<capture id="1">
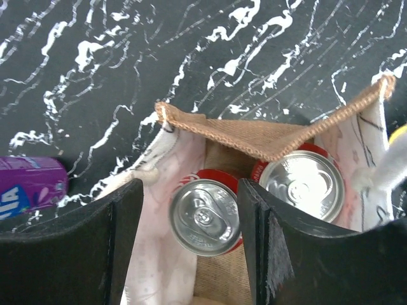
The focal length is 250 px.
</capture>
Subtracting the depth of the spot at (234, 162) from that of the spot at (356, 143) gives -11 centimetres.
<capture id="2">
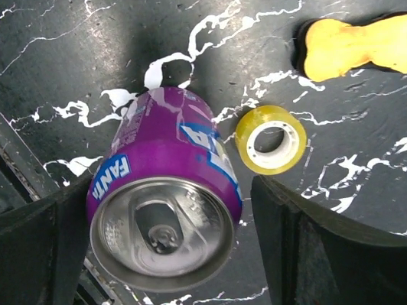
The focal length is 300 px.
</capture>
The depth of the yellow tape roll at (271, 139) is 22 centimetres.
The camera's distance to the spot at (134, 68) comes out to 19 centimetres.
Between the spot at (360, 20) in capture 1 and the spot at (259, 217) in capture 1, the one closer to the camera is the spot at (259, 217) in capture 1.
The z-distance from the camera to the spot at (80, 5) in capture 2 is 18 centimetres.
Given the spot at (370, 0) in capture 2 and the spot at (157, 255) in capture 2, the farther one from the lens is the spot at (370, 0) in capture 2.
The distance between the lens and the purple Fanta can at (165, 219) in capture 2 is 11 centimetres.
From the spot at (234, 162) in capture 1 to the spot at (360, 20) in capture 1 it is 20 centimetres.
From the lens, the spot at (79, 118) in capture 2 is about 21 centimetres away.
